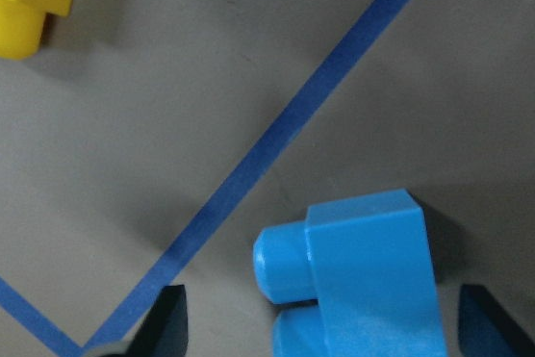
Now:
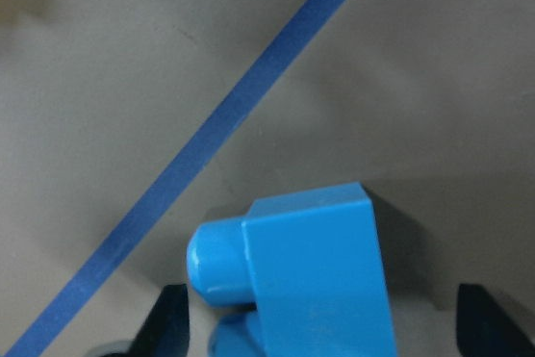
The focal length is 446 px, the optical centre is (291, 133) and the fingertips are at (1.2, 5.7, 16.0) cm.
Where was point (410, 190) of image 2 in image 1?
[452, 195]
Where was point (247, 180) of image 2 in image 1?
[302, 188]
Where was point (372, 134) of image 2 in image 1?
[417, 144]
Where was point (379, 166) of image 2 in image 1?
[423, 174]
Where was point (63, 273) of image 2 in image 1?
[135, 272]
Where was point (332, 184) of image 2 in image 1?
[380, 190]
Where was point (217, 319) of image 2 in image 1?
[276, 314]
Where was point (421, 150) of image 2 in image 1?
[463, 158]
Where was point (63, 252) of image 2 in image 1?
[135, 254]
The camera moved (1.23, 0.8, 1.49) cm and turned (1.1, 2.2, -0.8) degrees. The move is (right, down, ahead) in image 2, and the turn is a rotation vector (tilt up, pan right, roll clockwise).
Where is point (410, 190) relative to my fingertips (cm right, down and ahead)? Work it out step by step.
In image 1: (452, 195)
Lens distortion: small
With the camera's turn undone = (452, 195) rotated by (-1.1, -2.2, 0.8) degrees = (432, 205)
Disparity in x = 432 - 410 = 22 px
Pixels from centre = 432 - 291 = 141 px
Depth = (focal length * move right - pixels from centre * move ahead) / disparity = (446 * 1.23 - 141 * 1.49) / 22 = (548.58 - 210.09) / 22 = 338.49 / 22 = 15.4 cm
Right of the camera = (x - centre x) * depth / focal length = (410 - 291) * 15.4 / 446 = 4.1 cm
Down from the camera = (y - centre y) * depth / focal length = (190 - 133) * 15.4 / 446 = 2.0 cm
From the fingertips = (right, down, depth) - fingertips = (4.1, 2.0, 15.4) - (1.2, 5.7, 16.0) = (2.9, -3.7, -0.6) cm
Would the fingertips close on that exact spot? no
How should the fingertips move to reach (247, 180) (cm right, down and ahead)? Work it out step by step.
In image 1: (302, 188)
Lens distortion: small
With the camera's turn undone = (302, 188) rotated by (-1.1, -2.2, 0.8) degrees = (284, 197)
Disparity in x = 284 - 247 = 37 px
Pixels from centre = 284 - 291 = -7 px
Depth = (focal length * move right - pixels from centre * move ahead) / disparity = (446 * 1.23 - (-7) * 1.49) / 37 = (548.58 - (-10.43)) / 37 = 559.01 / 37 = 15.1 cm
Right of the camera = (x - centre x) * depth / focal length = (247 - 291) * 15.1 / 446 = -1.5 cm
Down from the camera = (y - centre y) * depth / focal length = (180 - 133) * 15.1 / 446 = 1.6 cm
From the fingertips = (right, down, depth) - fingertips = (-1.5, 1.6, 15.1) - (1.2, 5.7, 16.0) = (-2.7, -4.1, -0.9) cm
Would the fingertips close on that exact spot? no
